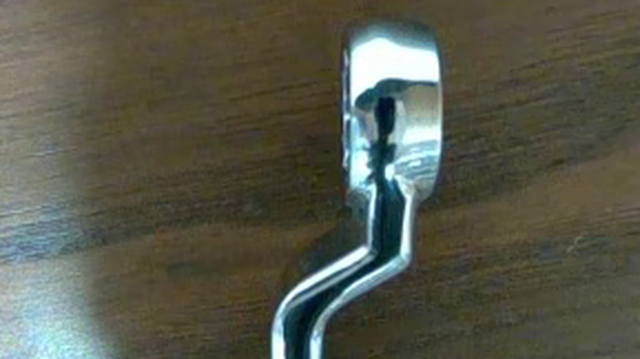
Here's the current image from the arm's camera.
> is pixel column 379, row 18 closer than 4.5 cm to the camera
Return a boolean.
False
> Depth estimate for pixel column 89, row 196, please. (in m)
It's about 0.085 m away.
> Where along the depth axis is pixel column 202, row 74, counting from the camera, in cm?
Depth: 8.2 cm.
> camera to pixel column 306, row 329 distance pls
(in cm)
8.6 cm from the camera.
